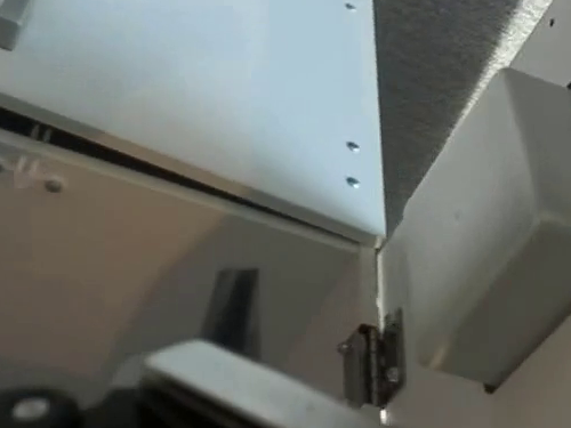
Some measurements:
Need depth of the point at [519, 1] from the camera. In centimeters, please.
Around 154.0cm.
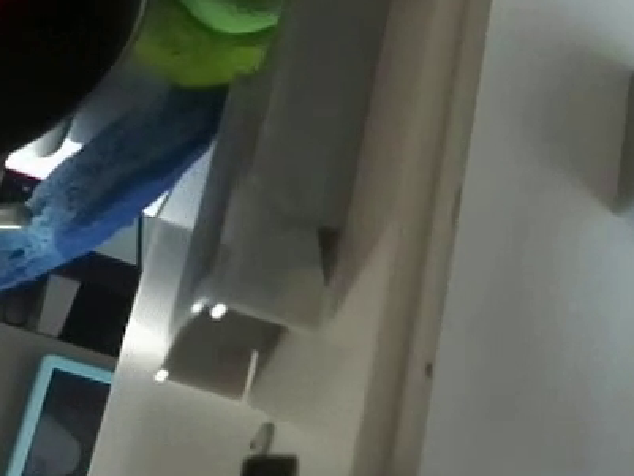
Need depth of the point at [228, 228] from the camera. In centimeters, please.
Around 19.9cm.
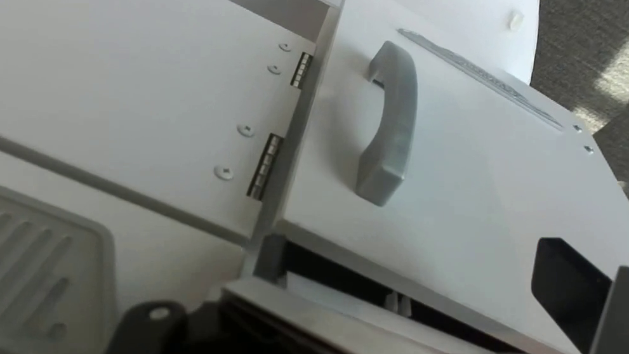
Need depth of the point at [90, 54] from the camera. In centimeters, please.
Around 20.5cm.
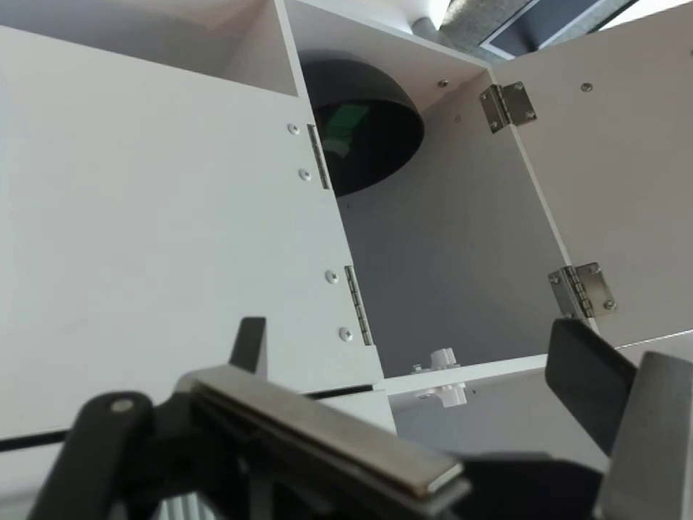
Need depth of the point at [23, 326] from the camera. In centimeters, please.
Around 19.0cm.
